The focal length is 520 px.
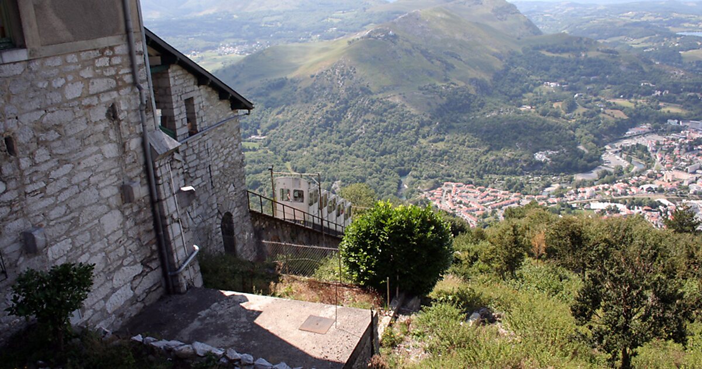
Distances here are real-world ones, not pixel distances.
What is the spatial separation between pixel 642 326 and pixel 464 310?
343cm

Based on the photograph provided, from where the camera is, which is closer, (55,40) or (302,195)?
(55,40)

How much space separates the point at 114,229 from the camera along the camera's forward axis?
24.8 ft

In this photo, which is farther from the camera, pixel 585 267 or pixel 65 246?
pixel 585 267

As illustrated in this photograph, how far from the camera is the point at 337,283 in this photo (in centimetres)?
1155

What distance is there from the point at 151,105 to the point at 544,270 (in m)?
12.8

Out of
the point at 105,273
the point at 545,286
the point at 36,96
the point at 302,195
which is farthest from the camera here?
the point at 302,195

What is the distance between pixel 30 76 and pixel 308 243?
46.7ft

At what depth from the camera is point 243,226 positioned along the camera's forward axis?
16.5 metres

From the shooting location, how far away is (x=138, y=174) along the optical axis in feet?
25.9

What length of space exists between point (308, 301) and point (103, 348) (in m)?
3.34

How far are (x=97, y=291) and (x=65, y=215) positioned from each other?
127 centimetres

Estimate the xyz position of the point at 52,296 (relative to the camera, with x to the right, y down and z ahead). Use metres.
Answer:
(-3.42, 1.28, 5.93)

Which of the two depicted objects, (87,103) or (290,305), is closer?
(87,103)

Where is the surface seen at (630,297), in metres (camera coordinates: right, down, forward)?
(4.92, 1.99, 9.10)

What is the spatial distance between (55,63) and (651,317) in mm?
10162

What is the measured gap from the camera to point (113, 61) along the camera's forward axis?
290 inches

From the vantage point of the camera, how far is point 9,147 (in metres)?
6.02

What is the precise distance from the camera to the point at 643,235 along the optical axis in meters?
20.9

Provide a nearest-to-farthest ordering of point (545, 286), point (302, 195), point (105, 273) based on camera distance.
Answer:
1. point (105, 273)
2. point (545, 286)
3. point (302, 195)

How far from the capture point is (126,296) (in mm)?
7863

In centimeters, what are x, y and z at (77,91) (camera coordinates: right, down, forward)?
(-358, -122, 678)

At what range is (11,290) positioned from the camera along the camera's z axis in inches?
243
